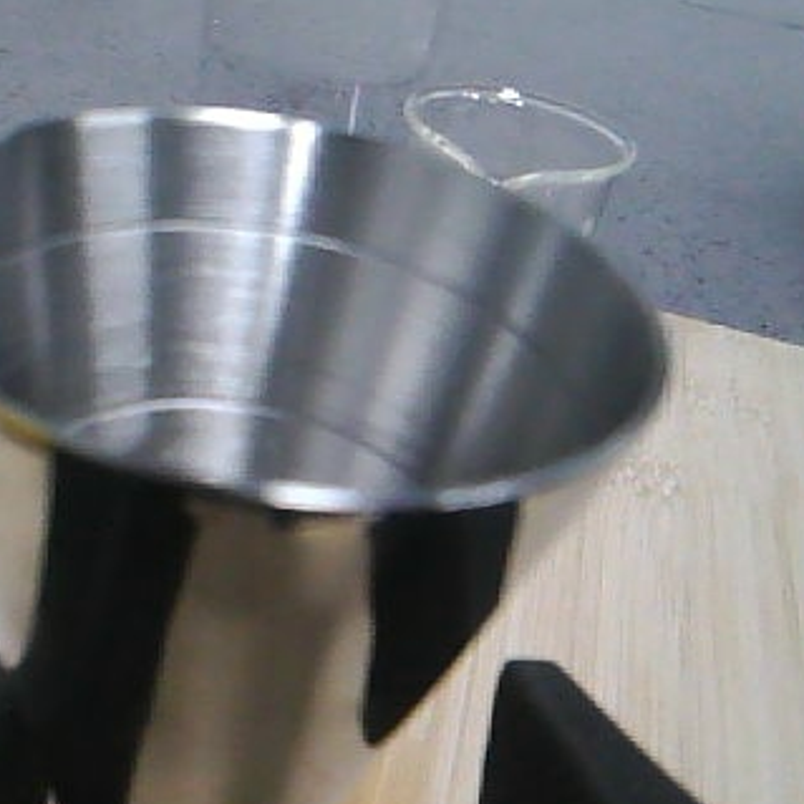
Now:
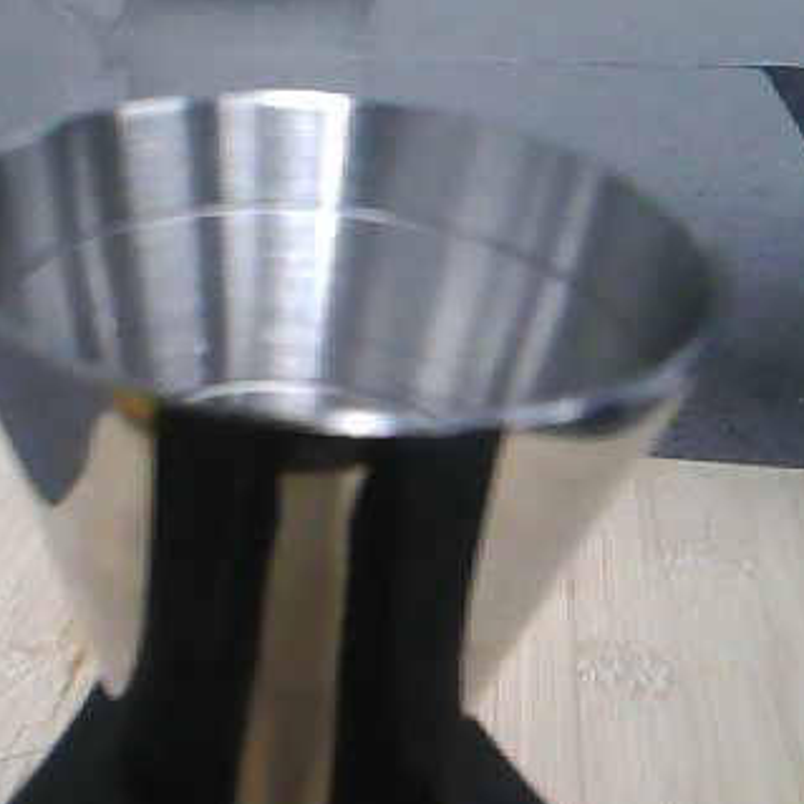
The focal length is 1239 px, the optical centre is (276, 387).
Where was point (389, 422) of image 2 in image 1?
moved
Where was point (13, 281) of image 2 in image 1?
moved
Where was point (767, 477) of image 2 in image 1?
[797, 353]
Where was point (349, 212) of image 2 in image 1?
moved
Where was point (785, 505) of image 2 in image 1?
out of view
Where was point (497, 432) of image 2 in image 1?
moved
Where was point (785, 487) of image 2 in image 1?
out of view
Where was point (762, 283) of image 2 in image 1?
out of view
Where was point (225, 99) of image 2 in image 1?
moved
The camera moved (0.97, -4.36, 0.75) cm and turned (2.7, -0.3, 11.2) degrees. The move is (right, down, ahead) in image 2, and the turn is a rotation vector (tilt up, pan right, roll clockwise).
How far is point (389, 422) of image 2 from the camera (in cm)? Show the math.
Same point in image 1: it moved, so can't triangulate
Depth ≈ 5.7 cm
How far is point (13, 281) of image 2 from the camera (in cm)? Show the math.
Same point in image 1: it moved, so can't triangulate
Depth ≈ 8.4 cm
